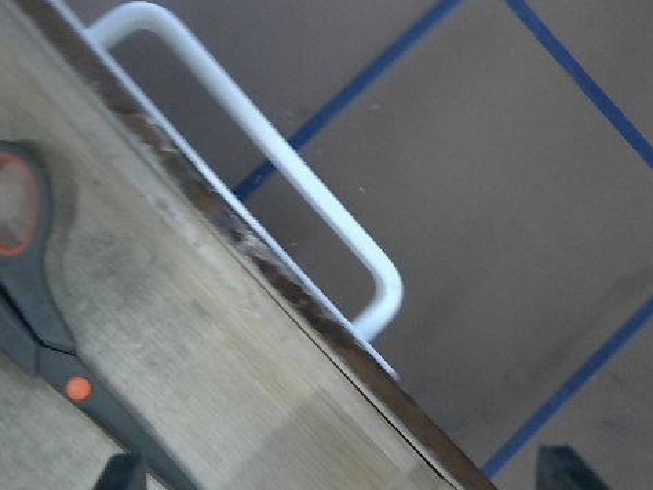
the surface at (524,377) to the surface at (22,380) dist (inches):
12
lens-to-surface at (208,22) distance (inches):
15
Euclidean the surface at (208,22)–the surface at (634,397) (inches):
14
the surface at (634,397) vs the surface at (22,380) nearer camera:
surface at (22,380)
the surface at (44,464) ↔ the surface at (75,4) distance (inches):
10
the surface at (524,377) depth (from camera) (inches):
17
